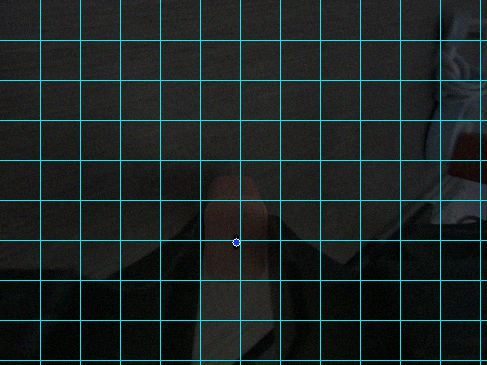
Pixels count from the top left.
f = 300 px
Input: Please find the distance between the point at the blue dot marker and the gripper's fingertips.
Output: 17 mm.
